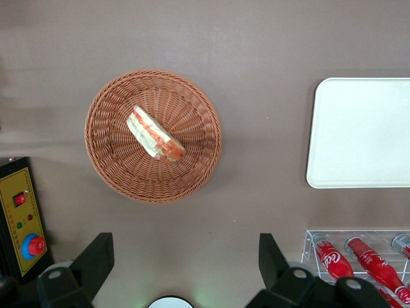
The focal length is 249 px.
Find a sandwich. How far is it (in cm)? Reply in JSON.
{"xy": [155, 134], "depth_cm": 48.0}
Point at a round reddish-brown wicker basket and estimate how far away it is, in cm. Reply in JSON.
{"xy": [108, 171], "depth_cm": 56.2}
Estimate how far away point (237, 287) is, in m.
0.71
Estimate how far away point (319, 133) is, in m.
0.59
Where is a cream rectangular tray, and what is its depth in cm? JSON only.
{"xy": [358, 131], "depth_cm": 59.1}
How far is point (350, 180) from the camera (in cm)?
62.5
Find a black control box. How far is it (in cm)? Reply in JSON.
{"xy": [23, 219], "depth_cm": 56.1}
